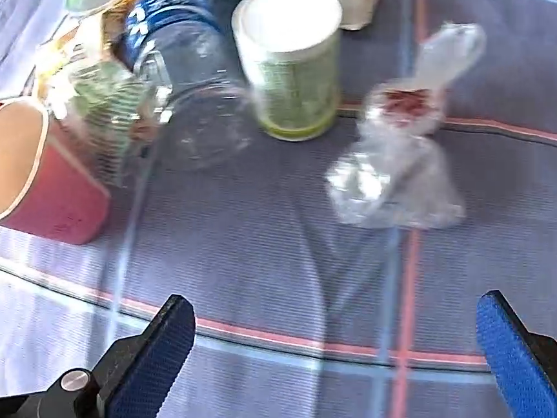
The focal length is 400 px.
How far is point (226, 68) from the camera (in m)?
0.205
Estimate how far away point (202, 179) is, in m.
0.238
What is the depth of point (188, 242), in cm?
22.5
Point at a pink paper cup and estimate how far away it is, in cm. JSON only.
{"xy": [27, 183], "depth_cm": 15.0}
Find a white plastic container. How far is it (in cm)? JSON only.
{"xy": [285, 25], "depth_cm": 17.4}
